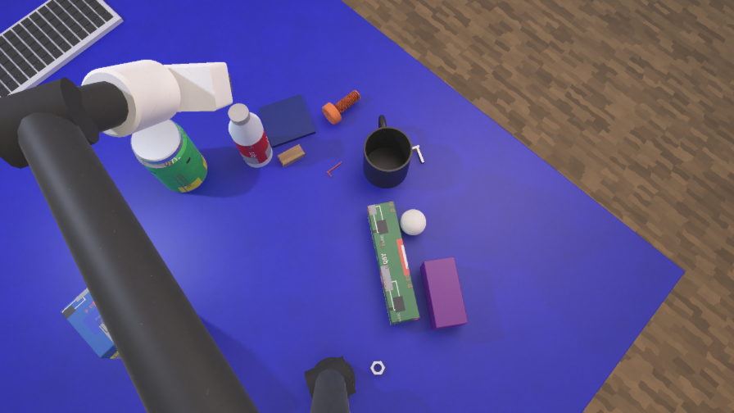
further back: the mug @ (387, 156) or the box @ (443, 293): The mug.
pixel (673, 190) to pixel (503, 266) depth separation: 1.059 meters.
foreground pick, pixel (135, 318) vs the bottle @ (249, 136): Pixel (135, 318).
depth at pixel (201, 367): 0.221 meters.
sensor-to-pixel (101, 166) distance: 0.327 meters.
